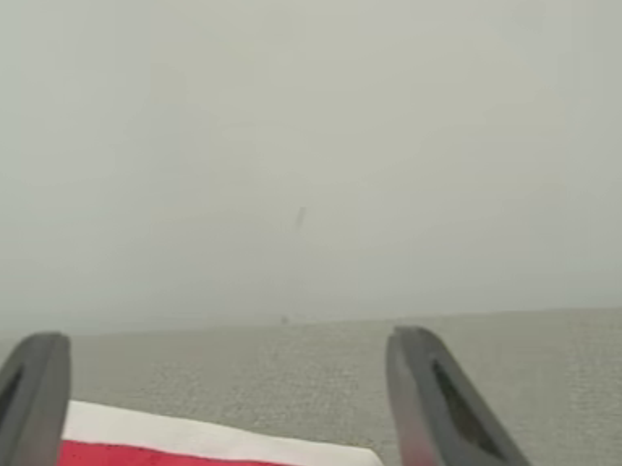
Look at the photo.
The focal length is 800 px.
### Now find how far the spot at (x=127, y=2) is from the spot at (x=235, y=233). In millimeters, please. A rough figure will do. Return JSON.
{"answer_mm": 183}

### Please tell me the depth of the spot at (x=60, y=105) as seen from the camera. In millimeters, please. A rough figure will do. Return JSON.
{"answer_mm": 599}

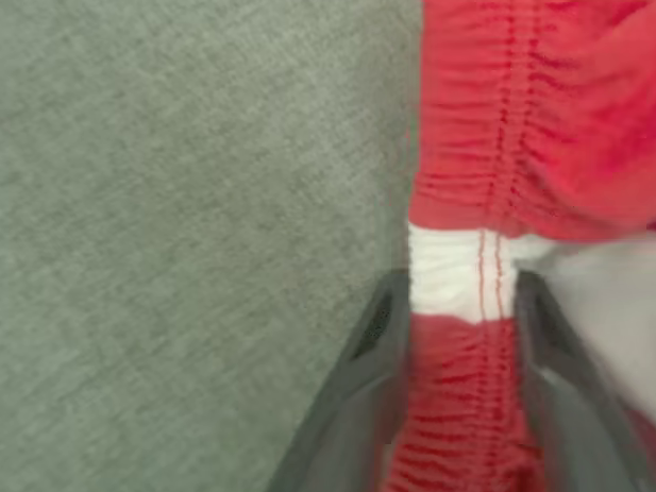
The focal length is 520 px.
### Now find how far the spot at (x=144, y=72) is from the spot at (x=153, y=428). In millimeters, please. A rough figure will do. Return JSON.
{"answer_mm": 62}

### Please tell me the depth of the spot at (x=153, y=428) as seen from the camera. In millimeters, please. A rough figure will do. Return JSON.
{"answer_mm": 90}

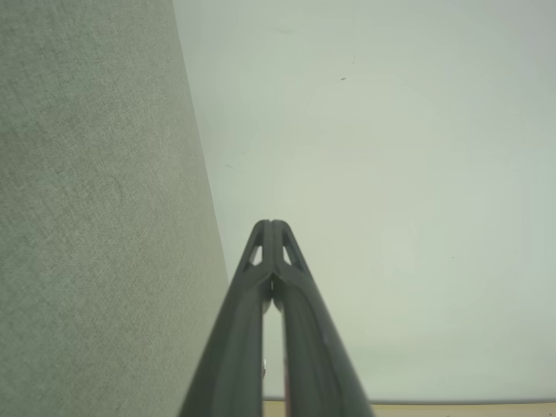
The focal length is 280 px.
### Now find how far the spot at (x=333, y=192) is from the spot at (x=41, y=218). In millimeters, please. A rough figure will do. Return JSON.
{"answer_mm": 544}

### Please tell me the depth of the spot at (x=41, y=218) as seen from the camera. In millimeters, please. A rough figure will do. Return JSON.
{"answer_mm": 137}

